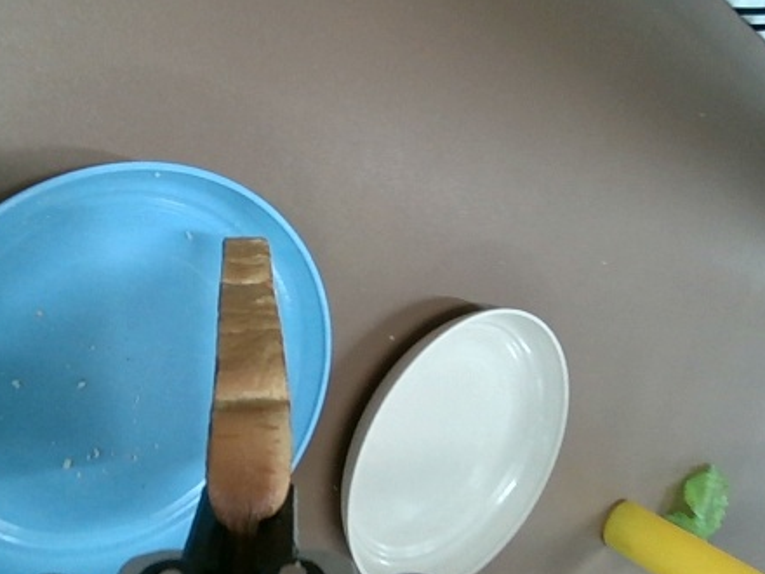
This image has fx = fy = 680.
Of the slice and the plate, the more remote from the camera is the plate.
